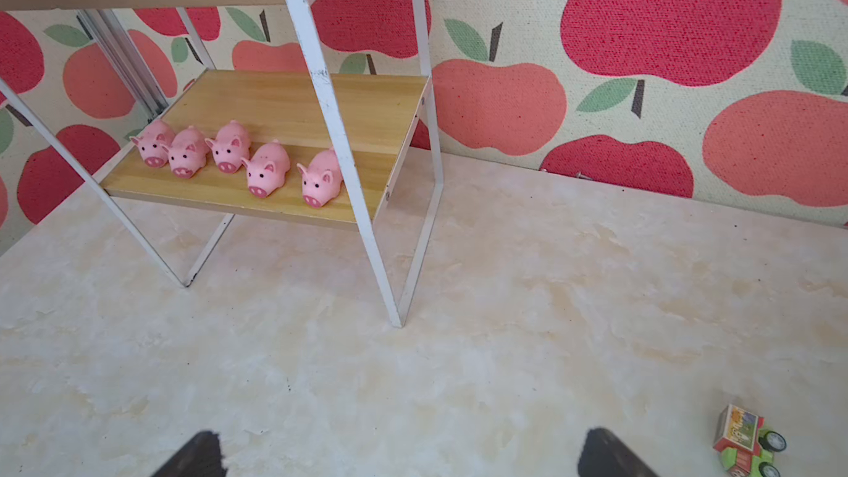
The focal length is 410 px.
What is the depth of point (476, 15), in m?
0.483
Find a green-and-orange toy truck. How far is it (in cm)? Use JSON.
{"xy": [747, 442], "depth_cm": 31.8}
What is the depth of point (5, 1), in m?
0.262
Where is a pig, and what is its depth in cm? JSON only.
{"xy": [322, 174], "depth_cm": 33.4}
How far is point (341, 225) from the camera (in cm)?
33.8
